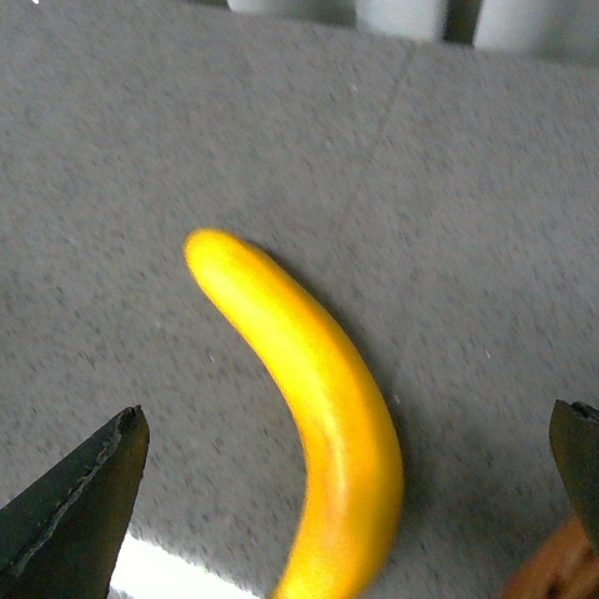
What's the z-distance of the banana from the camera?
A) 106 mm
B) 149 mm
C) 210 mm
C
